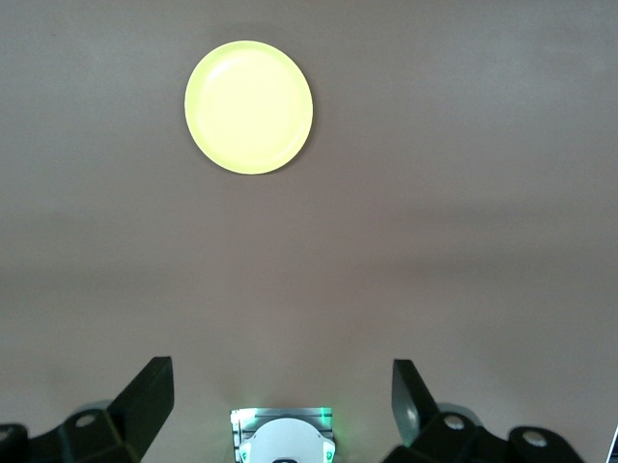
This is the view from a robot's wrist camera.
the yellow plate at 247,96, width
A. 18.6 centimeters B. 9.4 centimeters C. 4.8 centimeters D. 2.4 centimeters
A

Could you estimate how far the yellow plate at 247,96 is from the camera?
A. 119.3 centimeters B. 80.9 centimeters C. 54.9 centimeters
C

